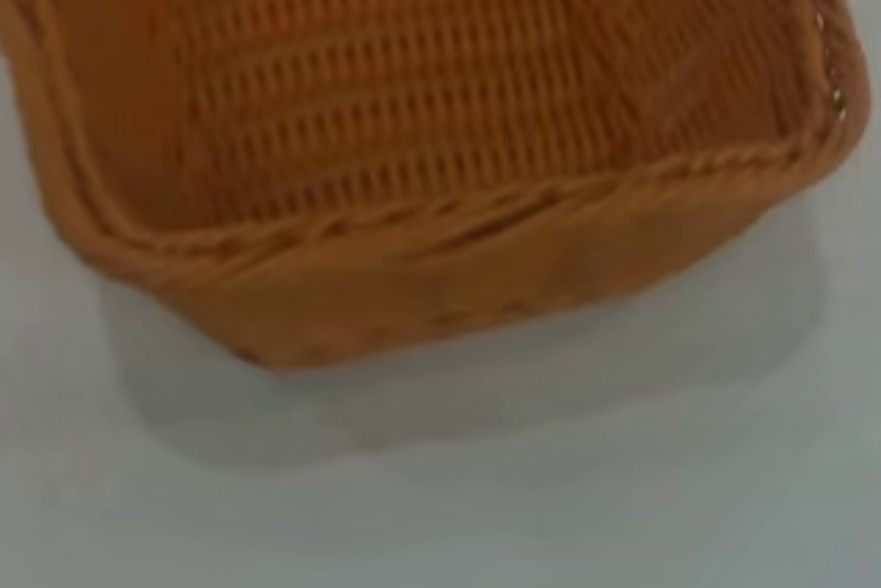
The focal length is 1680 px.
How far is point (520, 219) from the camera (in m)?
0.38
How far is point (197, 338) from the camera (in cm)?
46.7
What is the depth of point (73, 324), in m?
0.47
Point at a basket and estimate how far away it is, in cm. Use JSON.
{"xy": [382, 70], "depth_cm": 49.7}
